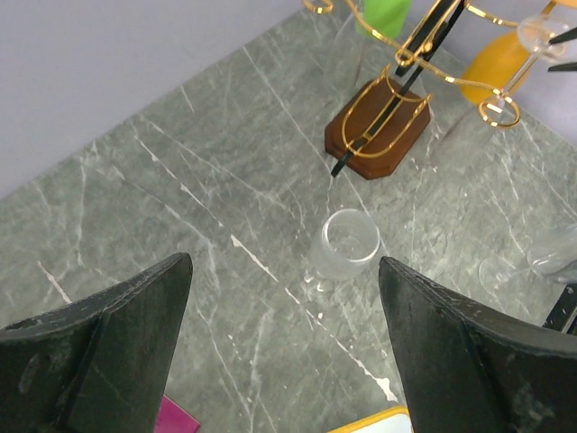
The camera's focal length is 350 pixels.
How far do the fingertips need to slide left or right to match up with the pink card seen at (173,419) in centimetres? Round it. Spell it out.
Left: fourteen centimetres.
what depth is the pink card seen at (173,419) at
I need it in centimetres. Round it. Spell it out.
Forty-three centimetres.
